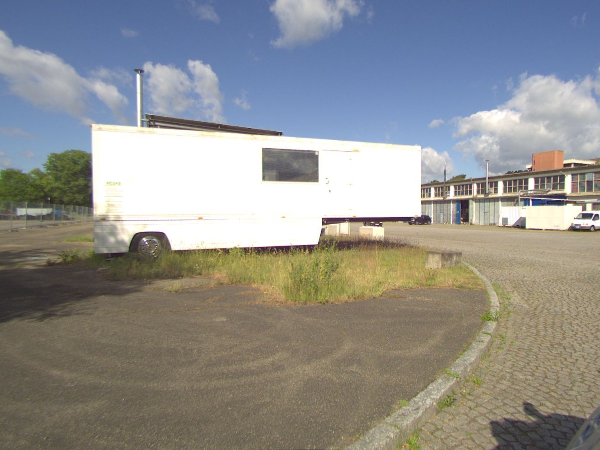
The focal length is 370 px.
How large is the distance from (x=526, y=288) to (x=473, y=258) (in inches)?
211

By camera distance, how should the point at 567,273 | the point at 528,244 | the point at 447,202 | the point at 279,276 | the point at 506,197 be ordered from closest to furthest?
the point at 279,276, the point at 567,273, the point at 528,244, the point at 506,197, the point at 447,202

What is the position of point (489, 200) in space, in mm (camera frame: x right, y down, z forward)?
(29640, -3683, 57219)

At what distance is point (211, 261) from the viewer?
932 cm

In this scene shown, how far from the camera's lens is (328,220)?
13.0 meters

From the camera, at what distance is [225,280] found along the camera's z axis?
786cm

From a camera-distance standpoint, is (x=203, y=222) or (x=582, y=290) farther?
(x=203, y=222)

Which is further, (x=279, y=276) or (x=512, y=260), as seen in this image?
(x=512, y=260)

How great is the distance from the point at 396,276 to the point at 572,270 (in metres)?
6.06

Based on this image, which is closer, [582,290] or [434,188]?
[582,290]

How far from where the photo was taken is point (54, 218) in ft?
120

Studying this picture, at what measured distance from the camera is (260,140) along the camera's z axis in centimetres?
1126

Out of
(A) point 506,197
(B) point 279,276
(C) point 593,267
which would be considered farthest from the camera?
(A) point 506,197

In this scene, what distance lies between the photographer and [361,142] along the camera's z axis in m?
12.3

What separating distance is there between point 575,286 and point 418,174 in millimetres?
6245

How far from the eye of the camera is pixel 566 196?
46233mm

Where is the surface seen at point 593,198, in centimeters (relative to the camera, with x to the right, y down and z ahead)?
(3502, -301, 4319)

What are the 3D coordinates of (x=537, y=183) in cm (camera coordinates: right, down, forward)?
(3264, -543, 5008)

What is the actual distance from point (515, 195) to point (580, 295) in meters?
52.9

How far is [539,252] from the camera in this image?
15582mm

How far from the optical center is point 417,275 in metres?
8.16

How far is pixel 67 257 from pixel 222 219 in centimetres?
448

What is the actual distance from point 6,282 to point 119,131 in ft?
14.1
